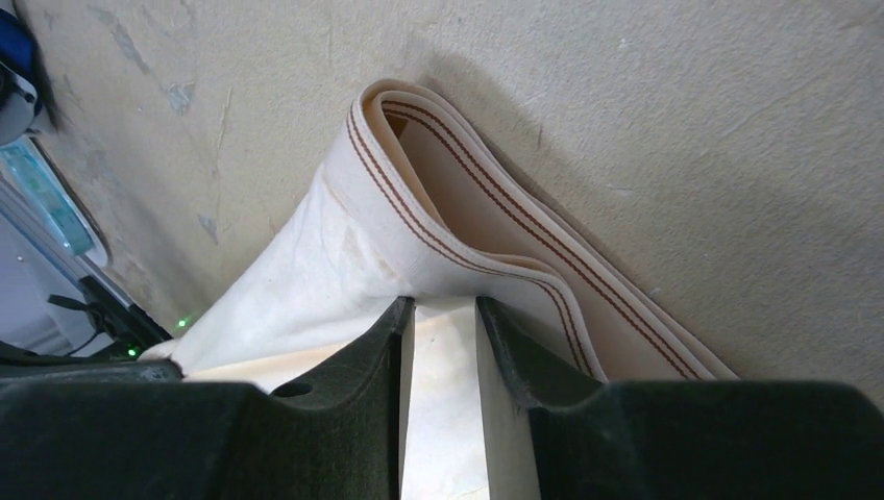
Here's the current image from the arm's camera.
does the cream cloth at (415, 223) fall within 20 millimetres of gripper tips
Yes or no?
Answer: no
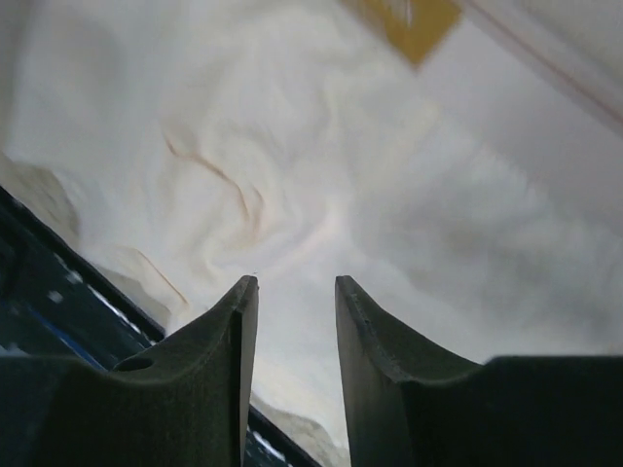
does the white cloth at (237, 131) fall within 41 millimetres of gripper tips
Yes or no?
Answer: no
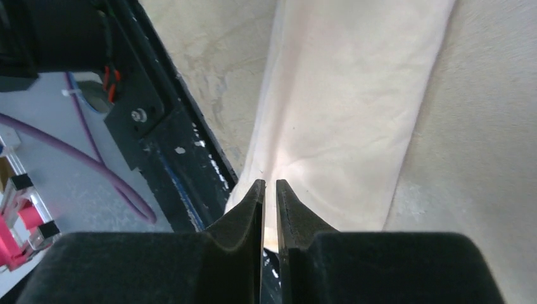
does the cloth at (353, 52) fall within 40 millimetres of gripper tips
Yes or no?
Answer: no
